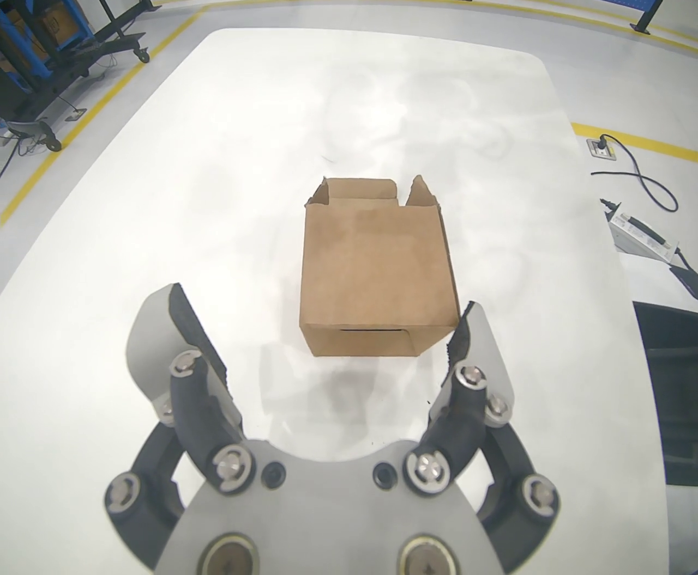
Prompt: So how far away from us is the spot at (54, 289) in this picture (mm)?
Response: roughly 233 mm

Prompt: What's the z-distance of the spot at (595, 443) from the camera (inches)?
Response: roughly 6.6 in

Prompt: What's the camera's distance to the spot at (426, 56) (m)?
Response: roughly 0.394 m

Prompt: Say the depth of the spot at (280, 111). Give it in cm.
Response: roughly 33.6 cm

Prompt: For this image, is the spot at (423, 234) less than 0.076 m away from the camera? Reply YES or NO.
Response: NO

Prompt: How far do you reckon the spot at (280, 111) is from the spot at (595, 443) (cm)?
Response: roughly 46.1 cm

